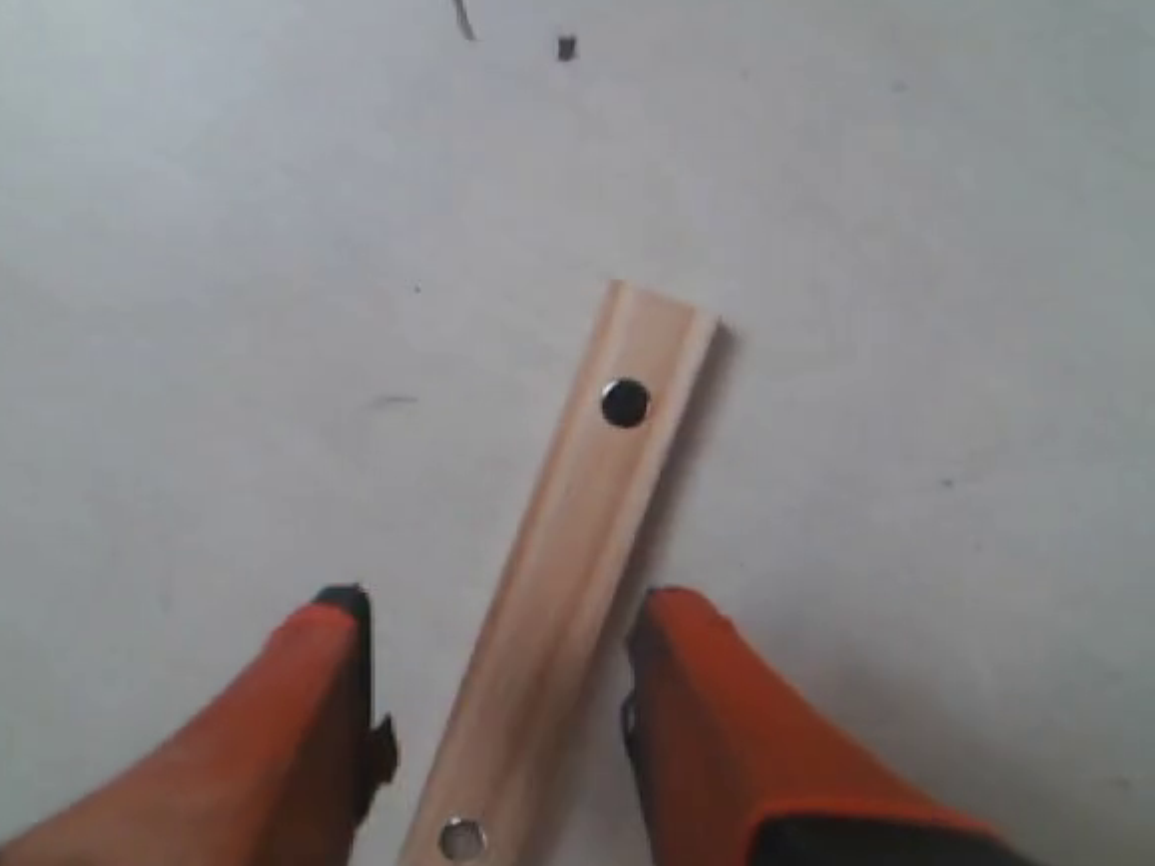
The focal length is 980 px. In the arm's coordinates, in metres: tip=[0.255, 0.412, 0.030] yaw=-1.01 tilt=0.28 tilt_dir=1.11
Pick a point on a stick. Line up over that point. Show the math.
Stick: at (581, 539)
Going straight down, the gripper lands at: (535, 587)
Offset right in the image ≈ 0.007 m
Offset up in the image ≈ 0.007 m
Image right, in the arm's axes = (cos(yaw), sin(yaw)) = (cos(-1.01), sin(-1.01)) = (0.532, -0.847)
Image up, in the arm's axes = (-sin(yaw), cos(yaw)) = (0.847, 0.532)
Move = offset right × image right + offset up × image up = 0.007 × (0.532, -0.847) + 0.007 × (0.847, 0.532) = (0.010, -0.002) m
New position = tip + move = (0.255, 0.412) + (0.010, -0.002) = (0.265, 0.410) m
Length of the move = √(0.010² + (-0.002)²) = 0.010 m
Already lined up (within 0.02 m)? 0.010 < 0.02, so yes
